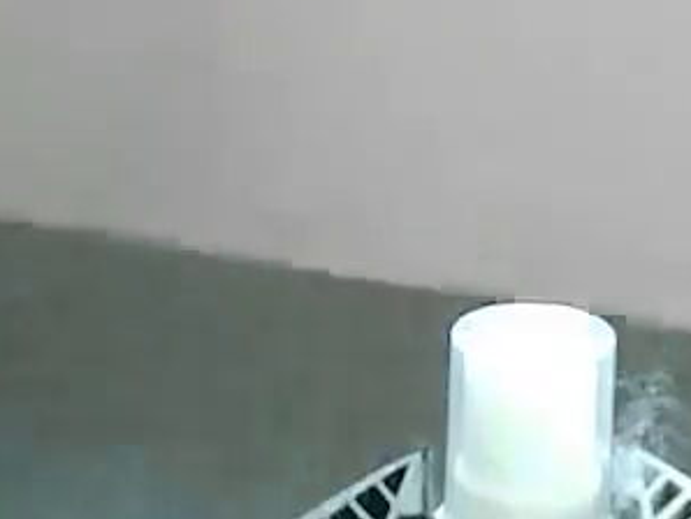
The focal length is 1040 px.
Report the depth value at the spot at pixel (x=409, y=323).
0.519 meters.
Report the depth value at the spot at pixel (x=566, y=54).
0.432 meters.
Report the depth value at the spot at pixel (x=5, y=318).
0.524 meters.
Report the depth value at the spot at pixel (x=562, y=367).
0.115 meters.
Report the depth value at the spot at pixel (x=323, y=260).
0.541 meters.
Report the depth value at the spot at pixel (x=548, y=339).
0.119 meters.
